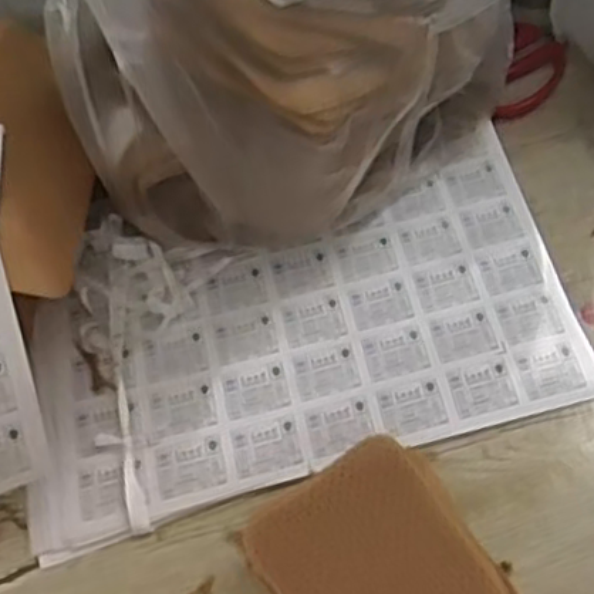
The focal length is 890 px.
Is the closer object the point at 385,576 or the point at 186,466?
the point at 385,576

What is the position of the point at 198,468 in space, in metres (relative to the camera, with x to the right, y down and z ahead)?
(-0.056, 0.101, 0.547)

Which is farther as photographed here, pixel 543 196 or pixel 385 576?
pixel 543 196

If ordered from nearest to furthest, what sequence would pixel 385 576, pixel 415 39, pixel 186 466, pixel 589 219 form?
pixel 385 576 < pixel 415 39 < pixel 186 466 < pixel 589 219

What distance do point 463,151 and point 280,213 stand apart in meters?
0.17

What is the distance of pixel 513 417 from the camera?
1.753 feet

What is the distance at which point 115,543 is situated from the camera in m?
0.53

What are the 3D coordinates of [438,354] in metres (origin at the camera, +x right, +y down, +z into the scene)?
(0.091, 0.037, 0.564)

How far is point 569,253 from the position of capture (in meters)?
0.59

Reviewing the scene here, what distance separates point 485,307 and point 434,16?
0.19 metres

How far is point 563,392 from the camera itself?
53.7 centimetres

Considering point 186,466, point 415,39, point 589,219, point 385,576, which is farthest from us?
point 589,219

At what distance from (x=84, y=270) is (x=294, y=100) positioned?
0.697 ft

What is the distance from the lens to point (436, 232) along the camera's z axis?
62.1cm

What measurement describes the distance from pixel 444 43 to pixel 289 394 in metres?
0.24

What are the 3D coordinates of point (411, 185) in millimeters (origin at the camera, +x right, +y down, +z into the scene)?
(84, -81, 645)

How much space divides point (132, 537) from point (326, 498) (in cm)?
12.4

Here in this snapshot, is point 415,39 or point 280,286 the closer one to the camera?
point 415,39

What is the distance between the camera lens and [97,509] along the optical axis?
0.54m

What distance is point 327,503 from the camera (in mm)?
474

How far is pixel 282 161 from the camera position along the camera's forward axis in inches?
20.49

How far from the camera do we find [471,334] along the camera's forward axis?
0.57 metres

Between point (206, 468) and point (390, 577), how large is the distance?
14.6cm
